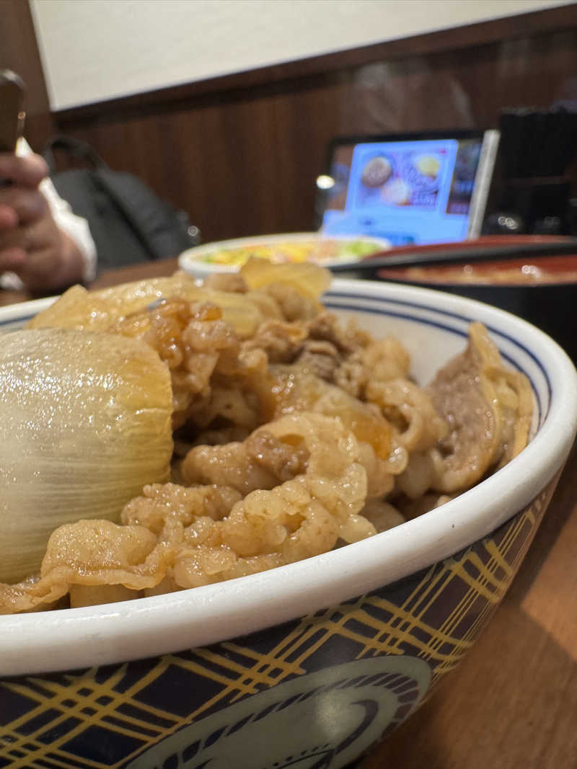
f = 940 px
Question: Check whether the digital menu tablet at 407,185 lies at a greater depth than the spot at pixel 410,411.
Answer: yes

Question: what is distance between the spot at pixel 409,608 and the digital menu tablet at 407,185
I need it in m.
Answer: 0.848

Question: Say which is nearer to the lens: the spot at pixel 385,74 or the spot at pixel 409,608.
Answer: spot at pixel 409,608

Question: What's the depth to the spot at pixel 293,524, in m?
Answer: 0.468

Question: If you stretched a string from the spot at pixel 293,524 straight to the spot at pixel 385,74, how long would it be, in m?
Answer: 0.990

